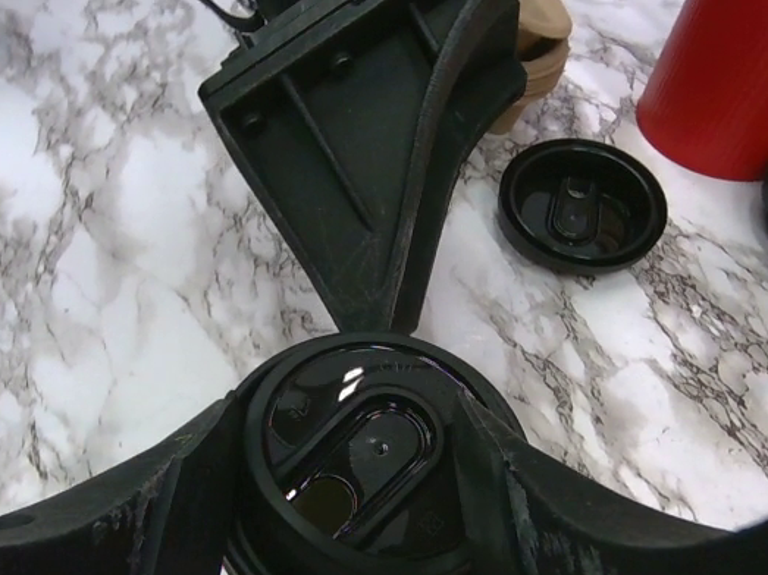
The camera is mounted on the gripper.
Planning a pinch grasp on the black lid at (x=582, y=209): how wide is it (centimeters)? 9.0 cm.
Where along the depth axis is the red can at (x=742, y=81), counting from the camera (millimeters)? 315 mm.
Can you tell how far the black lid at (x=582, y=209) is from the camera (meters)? 0.330 m.
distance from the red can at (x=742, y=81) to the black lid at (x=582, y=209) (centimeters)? 10.9 cm.
